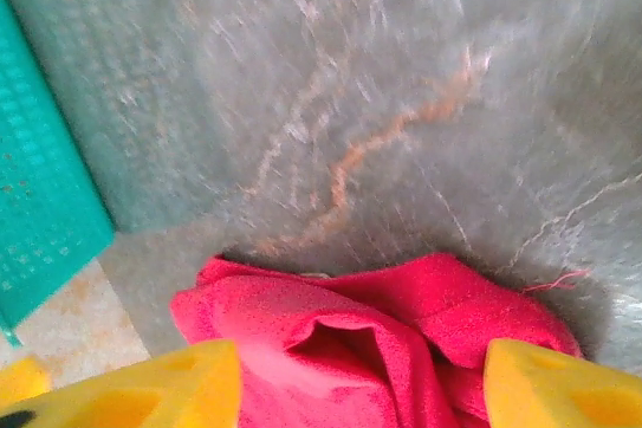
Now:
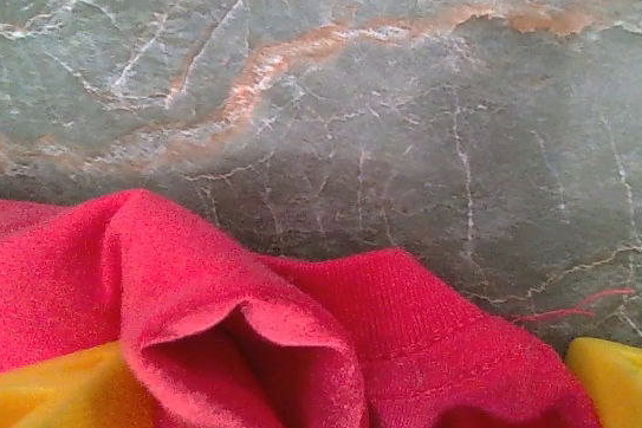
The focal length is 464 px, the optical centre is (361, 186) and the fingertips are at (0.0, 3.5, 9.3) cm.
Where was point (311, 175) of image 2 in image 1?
[382, 223]
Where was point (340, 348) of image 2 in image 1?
[375, 326]
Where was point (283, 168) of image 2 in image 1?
[369, 223]
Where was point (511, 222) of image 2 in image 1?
[480, 223]
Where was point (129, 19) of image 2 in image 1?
[284, 172]
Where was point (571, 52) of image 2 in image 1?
[456, 122]
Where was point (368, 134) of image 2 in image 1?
[393, 195]
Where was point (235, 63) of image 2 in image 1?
[327, 178]
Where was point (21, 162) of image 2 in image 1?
[279, 248]
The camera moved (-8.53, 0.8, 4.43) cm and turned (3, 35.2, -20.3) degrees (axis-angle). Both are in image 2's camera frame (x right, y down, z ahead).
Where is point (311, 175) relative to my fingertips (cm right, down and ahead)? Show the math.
In image 1: (382, 223)
Lens distortion: small
Corrected for the turn = (382, 223) rotated by (-3, -35.2, 20.3) degrees = (46, 205)
Shift in x = 46 − 311 = -265 px
Pixels from centre = 46 − 361 = -315 px
Depth = (focal length × move right − pixels from centre × move ahead) ÷ shift = (464 × (-8.53) − (-315) × 4.43) ÷ (-265) = (-3957.92 − (-1395.45)) ÷ (-265) = -2562.47 ÷ (-265) = 9.7 cm
Right of the camera = (x − centre x) × depth ÷ focal length = (311 − 361) × 9.7 ÷ 464 = -1.0 cm
Down from the camera = (y − centre y) × depth ÷ focal length = (175 − 186) × 9.7 ÷ 464 = -0.2 cm
From the fingertips = (right, down, depth) − fingertips = (-1.0, -0.2, 9.7) − (0.0, 3.5, 9.3) = (-1.0, -3.7, 0.4) cm
Would closing now pinch that exact spot? no
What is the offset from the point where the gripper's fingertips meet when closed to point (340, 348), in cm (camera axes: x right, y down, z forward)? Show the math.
In image 1: (375, 326)
Lens distortion: small
Corrected for the turn = (375, 326) rotated by (-3, -35.2, 20.3) degrees = (-18, 326)
Shift in x = -18 − 340 = -358 px
Pixels from centre = -18 − 361 = -379 px
Depth = (focal length × move right − pixels from centre × move ahead) ÷ shift = (464 × (-8.53) − (-379) × 4.43) ÷ (-358) = (-3957.92 − (-1678.97)) ÷ (-358) = -2278.95 ÷ (-358) = 6.4 cm
Right of the camera = (x − centre x) × depth ÷ focal length = (340 − 361) × 6.4 ÷ 464 = -0.3 cm
Down from the camera = (y − centre y) × depth ÷ focal length = (348 − 186) × 6.4 ÷ 464 = 2.2 cm
From the fingertips = (right, down, depth) − fingertips = (-0.3, 2.2, 6.4) − (0.0, 3.5, 9.3) = (-0.3, -1.3, -2.9) cm
Would closing now pinch that exact spot? no
